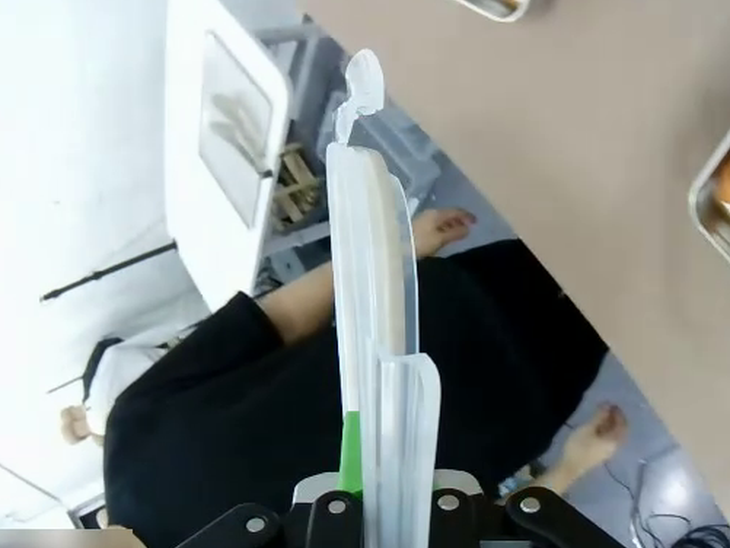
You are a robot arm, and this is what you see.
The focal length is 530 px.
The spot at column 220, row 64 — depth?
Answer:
~100.8cm.
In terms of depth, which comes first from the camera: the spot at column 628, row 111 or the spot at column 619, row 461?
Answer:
The spot at column 628, row 111.
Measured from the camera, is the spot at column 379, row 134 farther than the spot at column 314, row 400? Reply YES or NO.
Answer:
YES.
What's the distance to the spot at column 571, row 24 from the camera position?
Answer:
~45.7cm.
